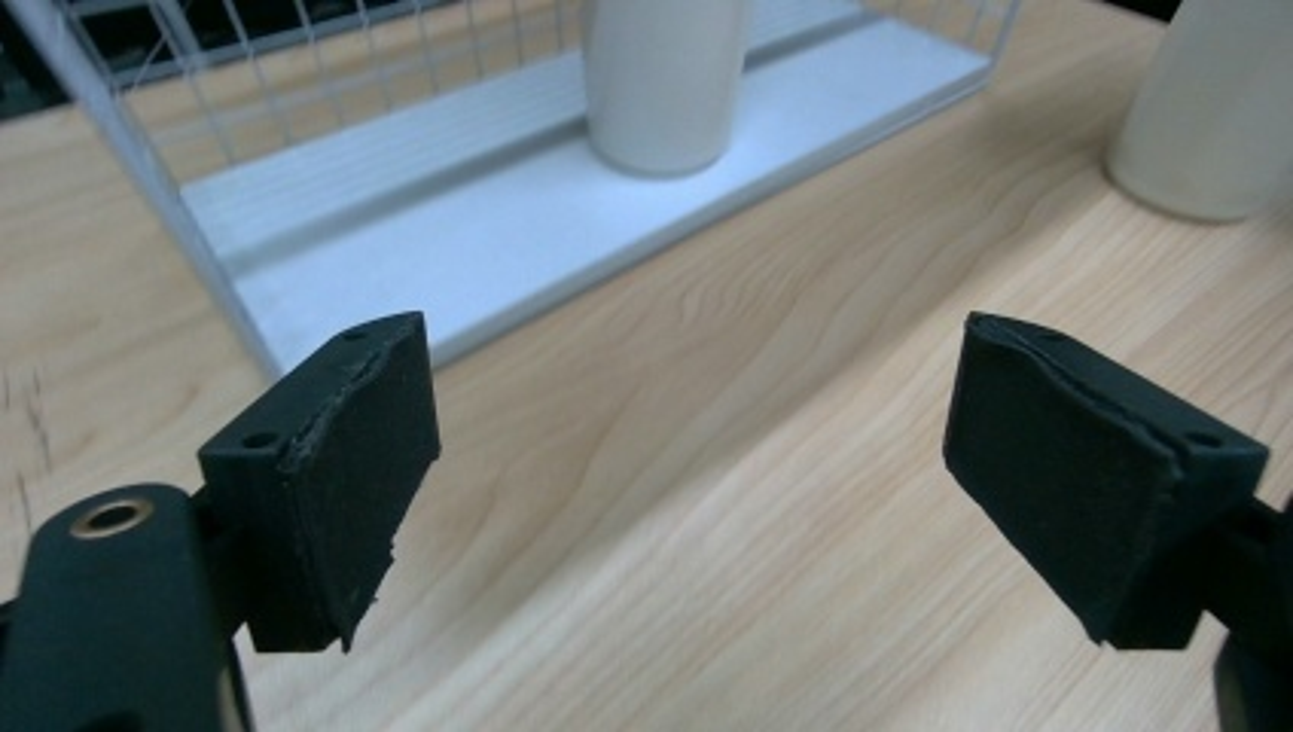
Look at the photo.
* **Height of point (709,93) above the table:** 5.6 centimetres
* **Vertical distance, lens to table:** 18.8 centimetres
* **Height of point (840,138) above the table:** 1.6 centimetres
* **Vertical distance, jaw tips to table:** 10.1 centimetres
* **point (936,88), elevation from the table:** 1.6 centimetres
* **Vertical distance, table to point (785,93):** 1.7 centimetres
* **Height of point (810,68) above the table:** 1.7 centimetres
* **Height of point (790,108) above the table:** 1.7 centimetres
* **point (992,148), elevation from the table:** 0.0 centimetres
